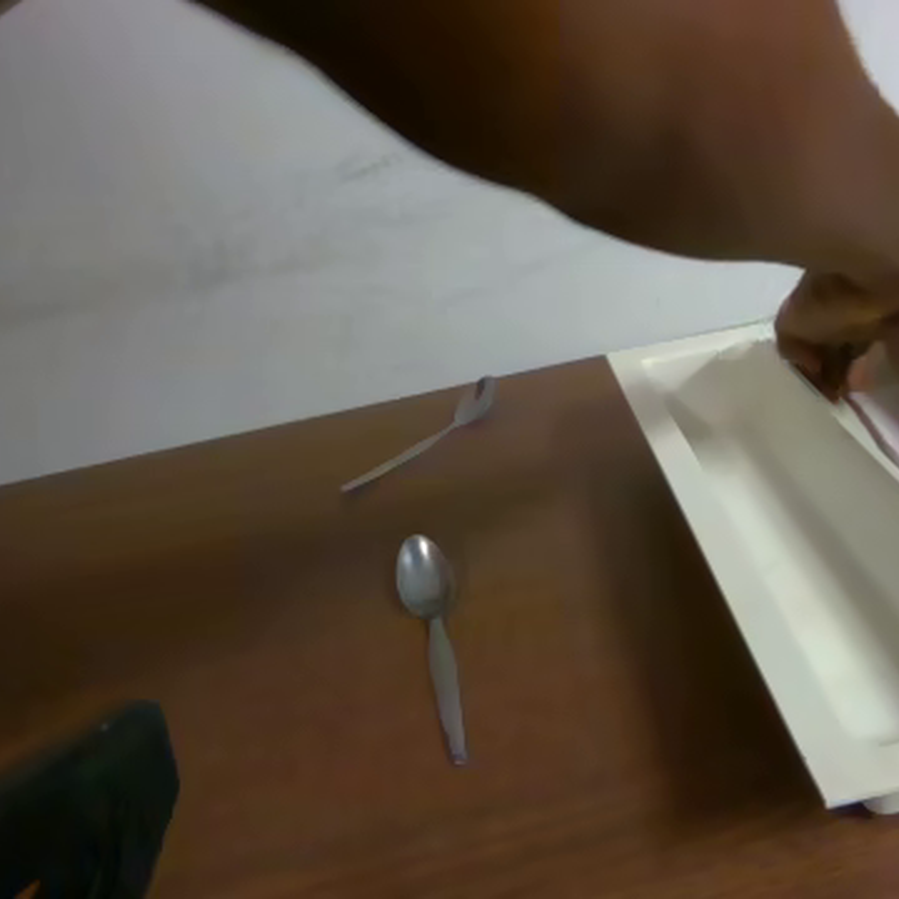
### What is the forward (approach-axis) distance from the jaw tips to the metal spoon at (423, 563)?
Around 264mm

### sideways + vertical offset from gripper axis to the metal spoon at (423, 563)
Left 68mm, then down 154mm

